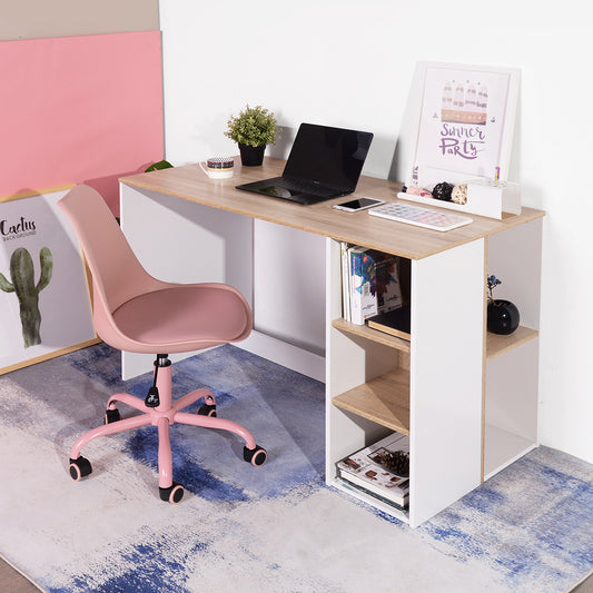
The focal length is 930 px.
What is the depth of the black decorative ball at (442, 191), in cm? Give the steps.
Endpoints: (433, 188), (451, 193)
Physical size: about 5.9 cm
Size in pixels = sqrt((451 - 433)^2 + (193 - 188)^2) = 19 px
Distance from the camera = focal length * physical size / size in pixels = 930 * 5.9 / 19 = 288.8 cm
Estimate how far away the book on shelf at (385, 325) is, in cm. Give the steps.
Endpoints: (366, 323), (410, 323)
Physical size: about 12.5 cm
Size in pixels = 410 - 366 = 44 px
Distance from the camera = focal length * physical size / size in pixels = 930 * 12.5 / 44 = 264.2 cm
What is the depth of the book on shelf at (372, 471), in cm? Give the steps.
Endpoints: (399, 433), (400, 508)
Physical size: about 22.4 cm
Size in pixels = sqrt((400 - 399)^2 + (508 - 433)^2) = 75 px
Distance from the camera = focal length * physical size / size in pixels = 930 * 22.4 / 75 = 277.8 cm
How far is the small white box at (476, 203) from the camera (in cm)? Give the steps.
Endpoints: (397, 194), (521, 205)
Physical size: about 36.0 cm
Size in pixels = sqrt((521 - 397)^2 + (205 - 194)^2) = 124 px
Distance from the camera = focal length * physical size / size in pixels = 930 * 36.0 / 124 = 270.0 cm
